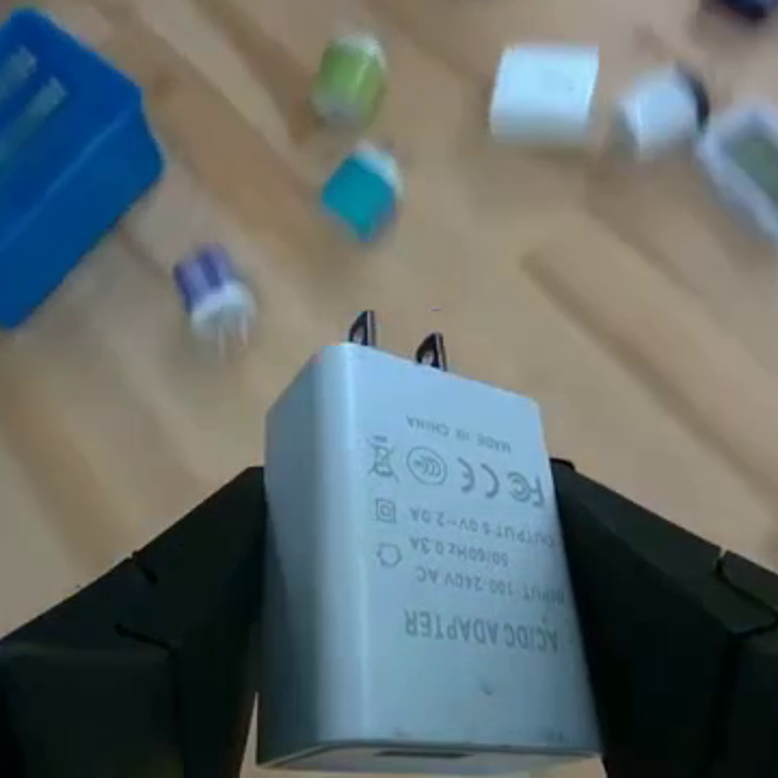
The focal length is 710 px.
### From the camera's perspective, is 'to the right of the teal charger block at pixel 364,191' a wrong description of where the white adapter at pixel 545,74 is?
no

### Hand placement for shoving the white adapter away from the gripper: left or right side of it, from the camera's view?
left

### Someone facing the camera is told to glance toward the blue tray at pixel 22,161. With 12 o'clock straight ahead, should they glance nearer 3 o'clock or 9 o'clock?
3 o'clock

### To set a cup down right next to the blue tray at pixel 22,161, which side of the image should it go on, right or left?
left

